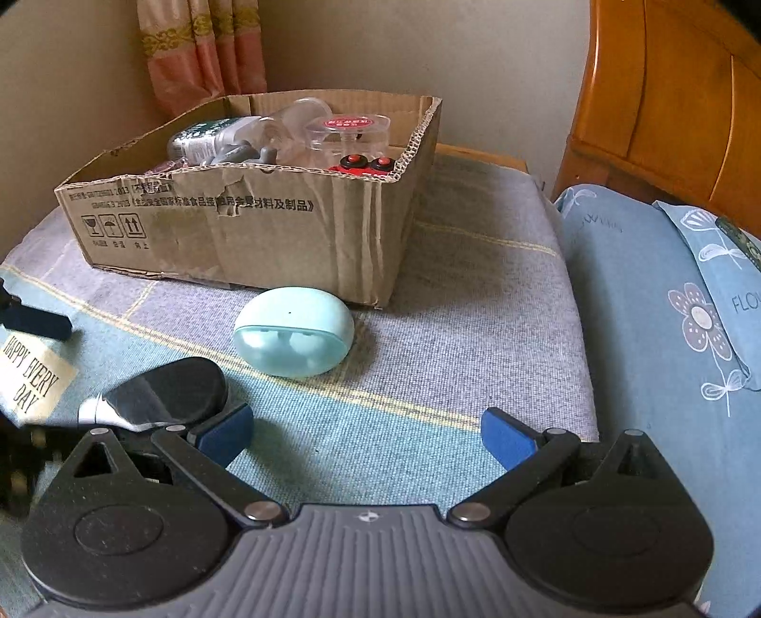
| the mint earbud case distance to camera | 0.159 m |
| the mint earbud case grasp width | 0.058 m |
